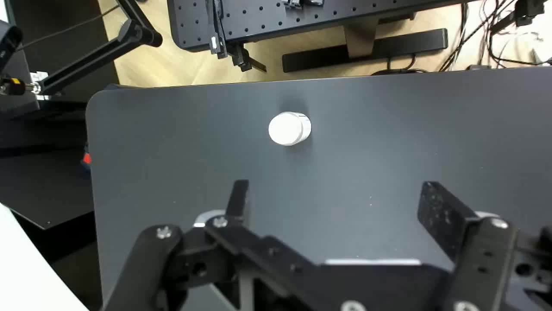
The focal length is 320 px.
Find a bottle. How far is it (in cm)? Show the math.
Position in the image: (288, 128)
Endpoints: (290, 111), (290, 145)
Apparent size = 145 - 111 = 34 px
True size ≈ 4.9 cm
Depth = focal length · true size / apparent size = 320 · 4.9 / 34 = 46.1 cm
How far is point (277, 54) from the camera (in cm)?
129.0
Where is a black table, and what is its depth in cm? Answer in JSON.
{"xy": [172, 142], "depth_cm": 62.0}
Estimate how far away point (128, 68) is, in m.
1.48
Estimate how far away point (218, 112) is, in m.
0.59
